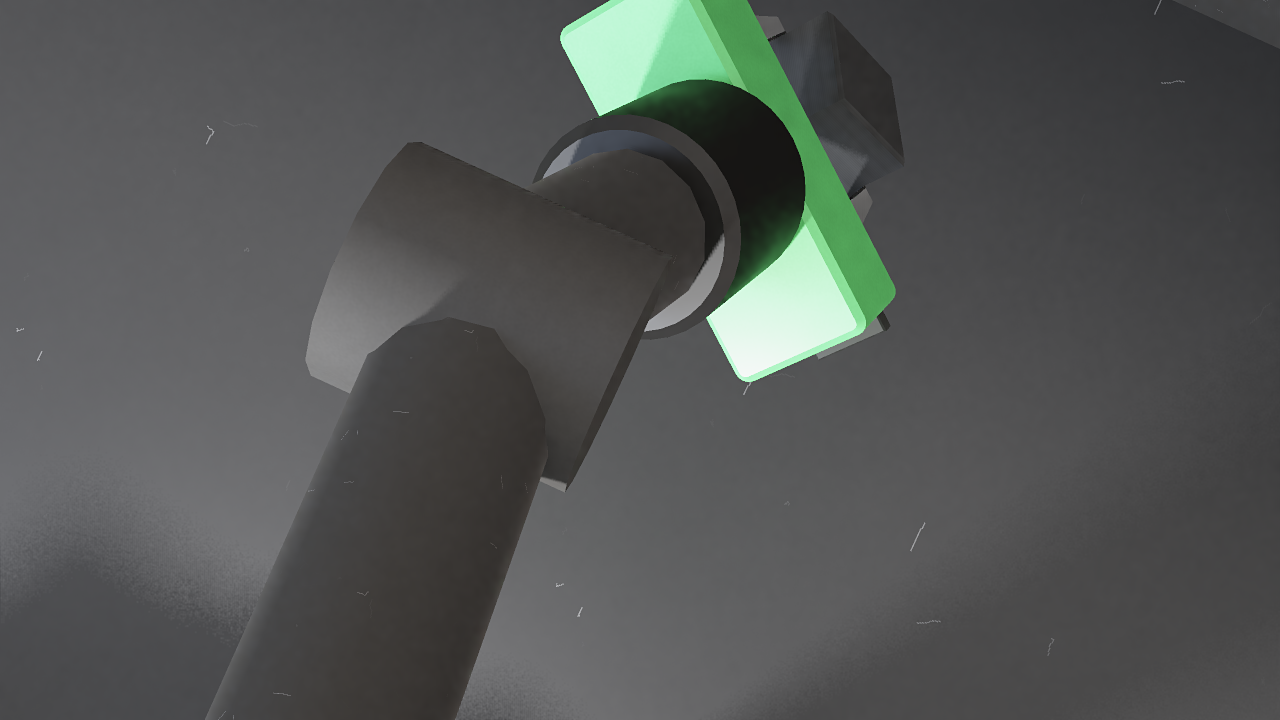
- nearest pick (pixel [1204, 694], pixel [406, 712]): pixel [406, 712]
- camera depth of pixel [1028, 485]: 789 mm
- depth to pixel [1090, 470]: 789 mm
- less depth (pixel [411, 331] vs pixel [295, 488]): pixel [411, 331]
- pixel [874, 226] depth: 798 mm
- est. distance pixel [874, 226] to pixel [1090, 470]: 146 mm
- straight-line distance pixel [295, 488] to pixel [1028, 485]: 329 mm
